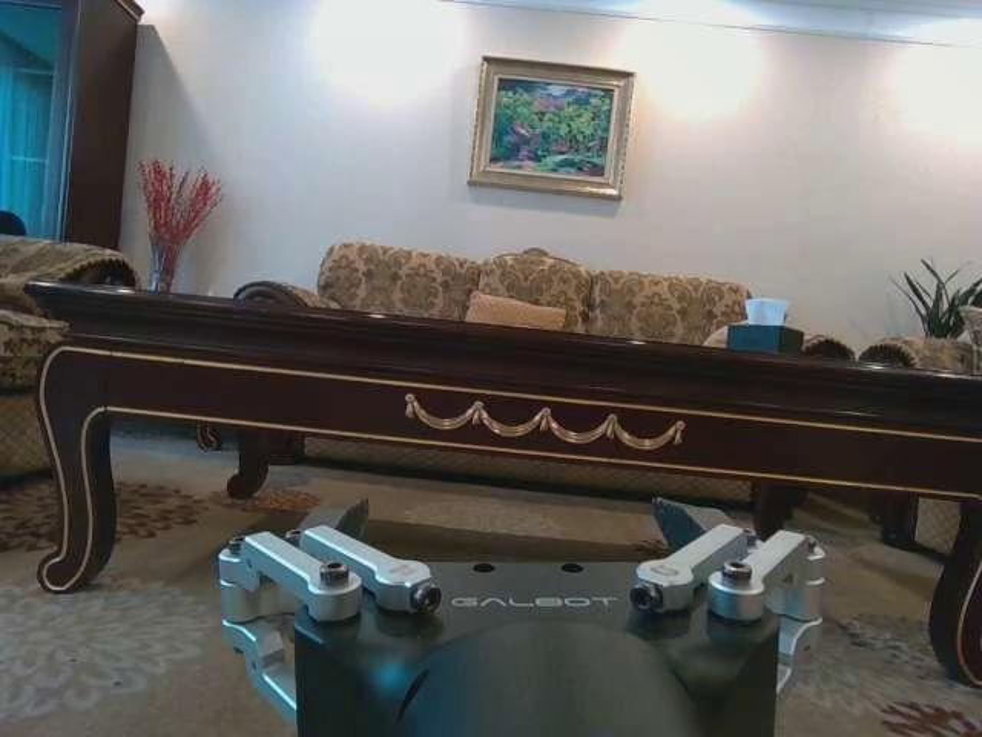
I'm curious how wide the framed painting is.
A) 0.26 metres B) 0.77 metres C) 0.54 metres D) 0.38 metres
=> B) 0.77 metres
Find the distance between the framed painting and the camera.
A) 13.10 metres B) 27.00 metres C) 3.09 metres D) 6.36 metres
=> C) 3.09 metres
